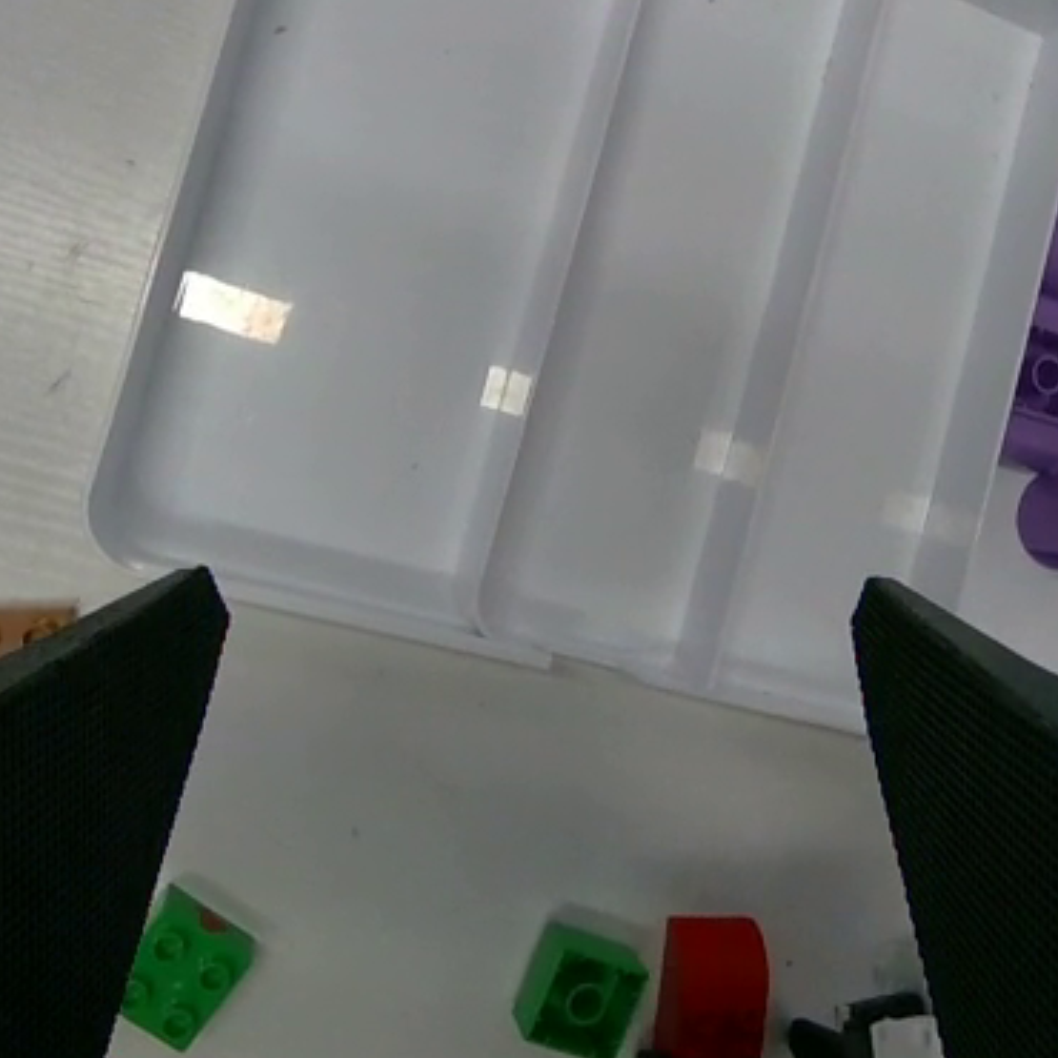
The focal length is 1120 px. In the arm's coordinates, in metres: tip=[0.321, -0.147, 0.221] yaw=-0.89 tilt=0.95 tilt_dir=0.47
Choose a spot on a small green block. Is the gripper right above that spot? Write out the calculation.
Small green block: pixel (195, 956)
Going straight down, the gripper lands at: (375, 543)
Error right in the image ≈ -0.051 m
Error up in the image ≈ -0.118 m
Image right, in the arm's axes = (cos(yaw), sin(yaw)) = (cos(-0.89), sin(-0.89)) = (0.629, -0.777)
Image up, in the arm's axes = (-sin(yaw), cos(yaw)) = (0.777, 0.629)
Move = error right × image right + error up × image up = -0.051 × (0.629, -0.777) + (-0.118) × (0.777, 0.629) = (-0.124, -0.035) m
Goal = tip + move = (0.321, -0.147) + (-0.124, -0.035) = (0.197, -0.182) m
Length of the move = √((-0.124)² + (-0.035)²) = 0.129 m
Lined up (within 0.02 m)? 0.129 ≥ 0.02, so no
